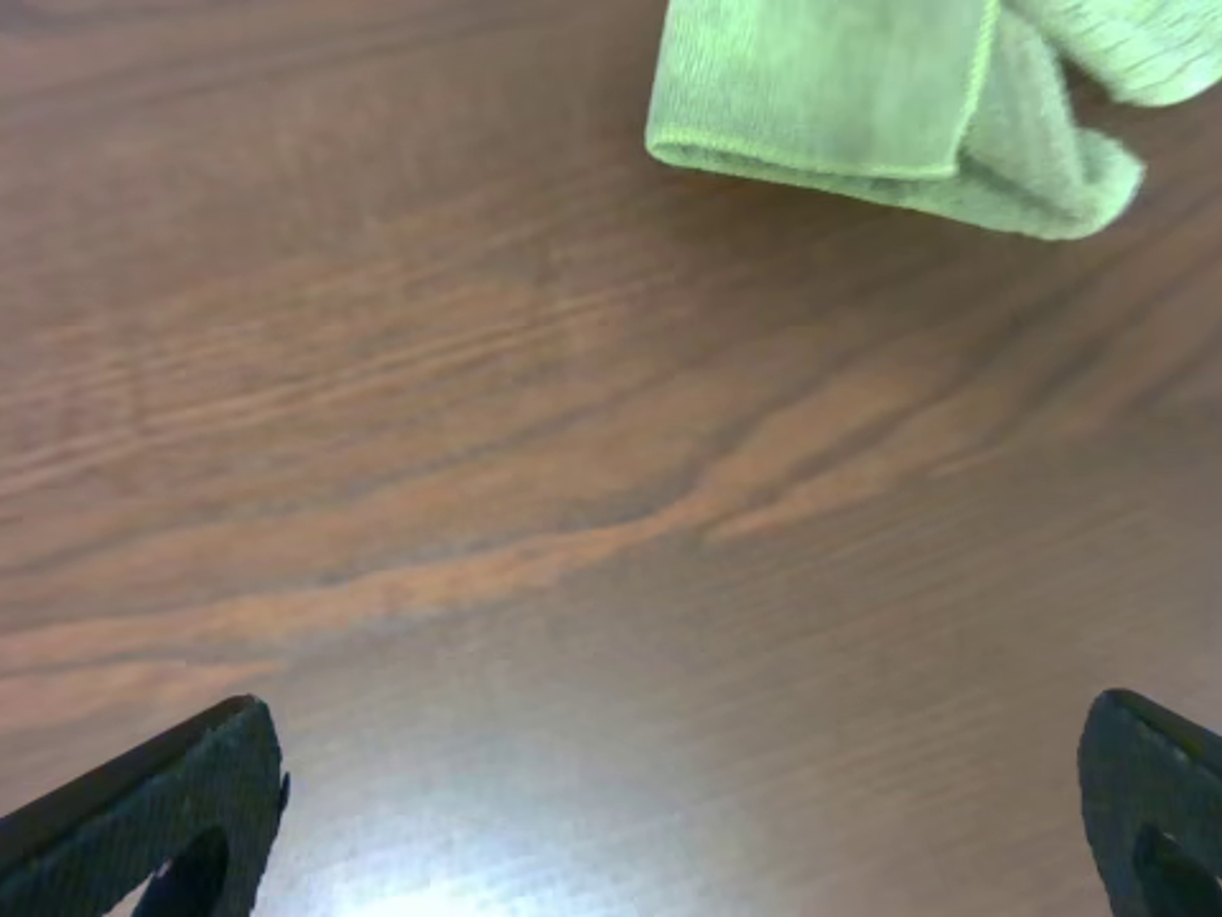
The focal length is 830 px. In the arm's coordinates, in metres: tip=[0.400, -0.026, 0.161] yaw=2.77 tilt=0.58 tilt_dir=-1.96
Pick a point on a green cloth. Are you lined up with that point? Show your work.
Green cloth: pixel (874, 100)
Going straight down, the gripper lands at: (663, 646)
Gap right in the picture ≈ 0.065 m
Gap up in the picture ≈ 0.172 m
Picture right, in the arm's axes = (cos(yaw), sin(yaw)) = (cos(2.77), sin(2.77)) = (-0.932, 0.363)
Picture up, in the arm's axes = (-sin(yaw), cos(yaw)) = (-0.363, -0.932)
Move = gap right * picture right + gap up * picture up = 0.065 * (-0.932, 0.363) + 0.172 * (-0.363, -0.932) = (-0.123, -0.137) m
Goal = tip + move = (0.400, -0.026) + (-0.123, -0.137) = (0.277, -0.163) m
Length of the move = sqrt((-0.123)^2 + (-0.137)^2) = 0.184 m
Lined up (within 0.02 m)? 0.184 >= 0.02, so no
